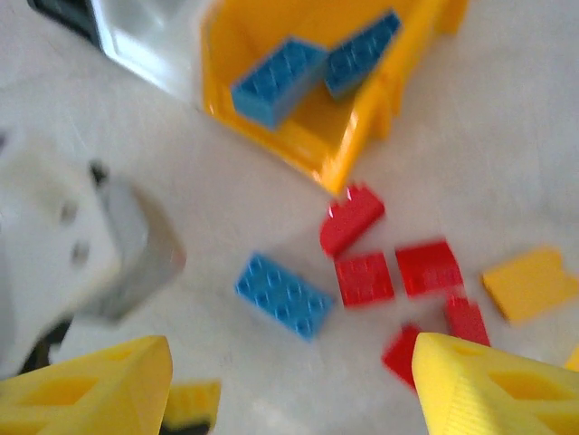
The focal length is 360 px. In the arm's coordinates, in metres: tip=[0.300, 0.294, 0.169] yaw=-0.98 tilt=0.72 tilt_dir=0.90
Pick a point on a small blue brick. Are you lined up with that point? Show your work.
Small blue brick: at (266, 285)
Going straight down, the gripper lands at: (350, 319)
Error right in the picture ~ -0.052 m
Error up in the picture ~ 0.023 m
Picture right, in the arm's axes = (cos(yaw), sin(yaw)) = (cos(-0.98), sin(-0.98)) = (0.557, -0.830)
Picture up, in the arm's axes = (-sin(yaw), cos(yaw)) = (0.830, 0.557)
Move = error right * picture right + error up * picture up = -0.052 * (0.557, -0.830) + 0.023 * (0.830, 0.557) = (-0.010, 0.056) m
Target = tip + move = (0.300, 0.294) + (-0.010, 0.056) = (0.290, 0.350) m
Distance to move = sqrt((-0.010)**2 + 0.056**2) = 0.057 m
Lined up (within 0.02 m)? 0.057 >= 0.02, so no
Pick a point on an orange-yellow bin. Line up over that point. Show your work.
Orange-yellow bin: at (232, 36)
Going straight down, the gripper lands at: (350, 319)
Error right in the picture ~ -0.060 m
Error up in the picture ~ 0.180 m
Picture right, in the arm's axes = (cos(yaw), sin(yaw)) = (cos(-0.98), sin(-0.98)) = (0.557, -0.830)
Picture up, in the arm's axes = (-sin(yaw), cos(yaw)) = (0.830, 0.557)
Move = error right * picture right + error up * picture up = -0.060 * (0.557, -0.830) + 0.180 * (0.830, 0.557) = (0.116, 0.150) m
Target = tip + move = (0.300, 0.294) + (0.116, 0.150) = (0.416, 0.444) m
Distance to move = sqrt(0.116**2 + 0.150**2) = 0.190 m
Lined up before the move (within 0.02 m)? 0.190 >= 0.02, so no
